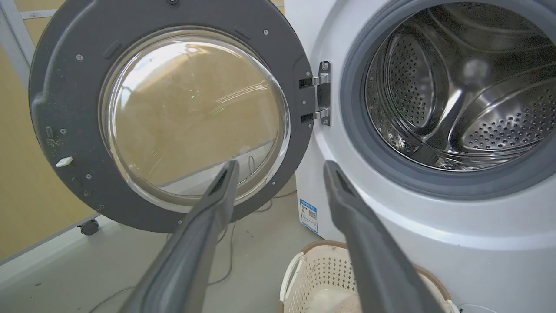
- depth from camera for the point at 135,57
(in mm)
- 292mm.
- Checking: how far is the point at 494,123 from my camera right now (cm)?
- 55.3cm.
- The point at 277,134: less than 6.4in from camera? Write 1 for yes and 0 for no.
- 0
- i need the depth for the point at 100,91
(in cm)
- 28.9cm.
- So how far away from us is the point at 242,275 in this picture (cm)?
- 63.0cm.
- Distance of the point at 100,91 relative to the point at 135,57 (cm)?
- 6.8cm.
